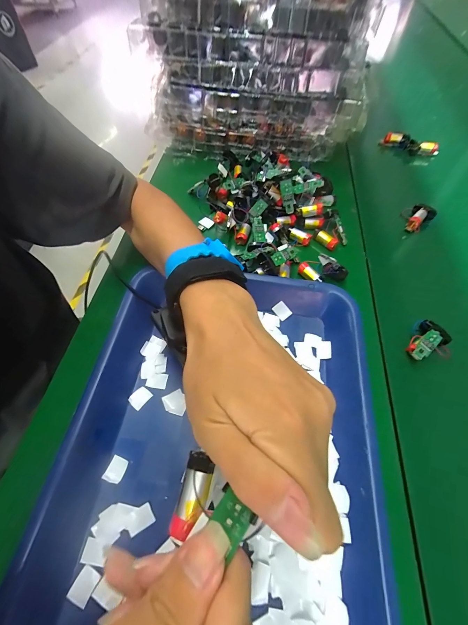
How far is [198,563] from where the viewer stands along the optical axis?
0.327ft

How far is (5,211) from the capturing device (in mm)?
215

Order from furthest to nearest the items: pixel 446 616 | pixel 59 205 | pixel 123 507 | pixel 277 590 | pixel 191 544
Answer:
pixel 446 616 > pixel 59 205 > pixel 123 507 > pixel 277 590 > pixel 191 544

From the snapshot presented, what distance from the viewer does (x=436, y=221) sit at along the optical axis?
674 millimetres

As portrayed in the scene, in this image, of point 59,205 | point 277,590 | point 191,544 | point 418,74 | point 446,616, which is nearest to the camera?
point 191,544

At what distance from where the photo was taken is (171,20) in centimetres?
37.9

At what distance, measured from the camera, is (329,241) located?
37.7cm

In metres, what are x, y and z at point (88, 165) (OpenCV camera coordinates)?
(-0.130, -0.132, 0.243)

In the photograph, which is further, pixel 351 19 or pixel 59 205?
pixel 351 19

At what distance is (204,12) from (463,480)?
0.719 m

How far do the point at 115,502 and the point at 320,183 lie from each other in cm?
42.1

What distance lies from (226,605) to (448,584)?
0.427 meters

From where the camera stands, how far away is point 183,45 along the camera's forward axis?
1.199ft

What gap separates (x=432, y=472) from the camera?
377 mm

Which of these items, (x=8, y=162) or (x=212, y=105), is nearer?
(x=8, y=162)

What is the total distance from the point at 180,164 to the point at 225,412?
0.493m

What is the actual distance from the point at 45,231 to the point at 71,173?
0.058 m

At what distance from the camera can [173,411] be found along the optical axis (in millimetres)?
256

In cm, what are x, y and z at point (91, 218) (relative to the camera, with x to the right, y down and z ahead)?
(-14.3, -9.4, 27.2)

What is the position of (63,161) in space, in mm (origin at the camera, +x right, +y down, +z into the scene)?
(-144, -127, 228)

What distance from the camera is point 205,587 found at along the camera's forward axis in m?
0.096

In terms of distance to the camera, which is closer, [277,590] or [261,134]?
[277,590]

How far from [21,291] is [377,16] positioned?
588 mm
